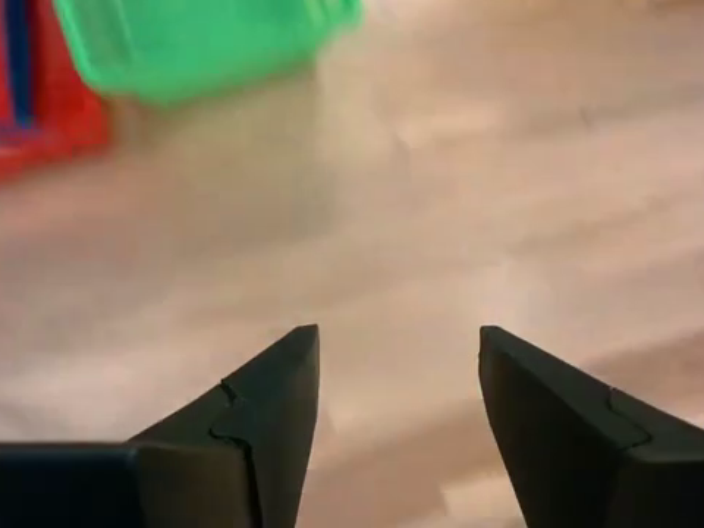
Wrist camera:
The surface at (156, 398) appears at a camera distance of 9.1 inches.
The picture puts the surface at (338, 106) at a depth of 9.7 inches.
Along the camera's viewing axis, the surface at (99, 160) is 9.2 inches out.
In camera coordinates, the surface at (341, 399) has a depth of 9.4 inches.
